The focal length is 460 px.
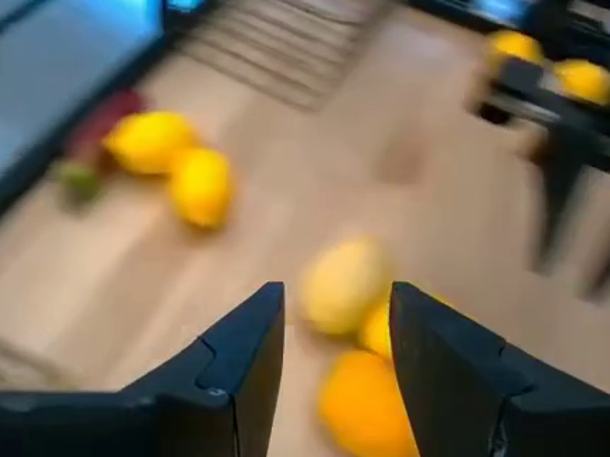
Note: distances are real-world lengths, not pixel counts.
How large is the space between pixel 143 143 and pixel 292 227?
136mm

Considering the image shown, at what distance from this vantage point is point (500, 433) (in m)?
0.064

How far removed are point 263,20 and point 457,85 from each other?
231mm

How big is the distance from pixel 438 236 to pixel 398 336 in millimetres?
305

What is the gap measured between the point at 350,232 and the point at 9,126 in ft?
5.004

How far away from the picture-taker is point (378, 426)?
0.858 ft

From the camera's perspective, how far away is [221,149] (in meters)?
0.414

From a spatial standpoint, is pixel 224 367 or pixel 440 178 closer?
pixel 224 367

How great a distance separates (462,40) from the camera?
0.552 metres

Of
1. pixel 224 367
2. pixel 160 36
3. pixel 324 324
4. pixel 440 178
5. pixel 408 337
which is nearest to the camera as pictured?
pixel 224 367

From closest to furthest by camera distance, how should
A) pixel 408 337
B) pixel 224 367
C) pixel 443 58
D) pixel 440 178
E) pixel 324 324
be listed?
pixel 224 367 → pixel 408 337 → pixel 324 324 → pixel 440 178 → pixel 443 58

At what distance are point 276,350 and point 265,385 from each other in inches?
0.40

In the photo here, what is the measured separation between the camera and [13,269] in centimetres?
32.8

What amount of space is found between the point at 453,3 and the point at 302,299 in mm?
436

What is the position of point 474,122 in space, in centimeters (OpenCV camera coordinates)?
(17.7, -11.1, 47.8)

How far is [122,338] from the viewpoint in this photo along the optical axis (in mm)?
313

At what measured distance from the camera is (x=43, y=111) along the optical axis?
152.8 cm

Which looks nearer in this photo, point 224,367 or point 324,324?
point 224,367

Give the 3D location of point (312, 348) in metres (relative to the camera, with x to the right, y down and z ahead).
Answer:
(0.005, 0.086, 0.328)

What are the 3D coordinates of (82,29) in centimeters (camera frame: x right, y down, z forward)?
(-87.8, -78.9, 177.7)

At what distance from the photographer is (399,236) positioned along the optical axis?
0.389m

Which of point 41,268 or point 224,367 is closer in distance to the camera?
point 224,367

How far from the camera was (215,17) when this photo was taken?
0.513 meters
